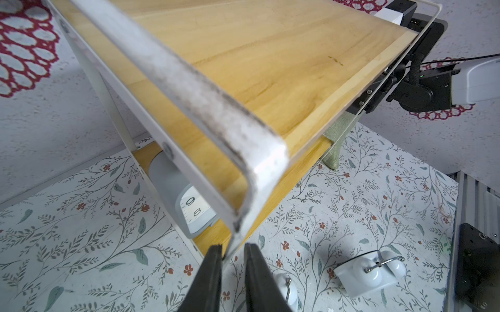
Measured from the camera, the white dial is 6.2in away.
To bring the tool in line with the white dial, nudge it left.
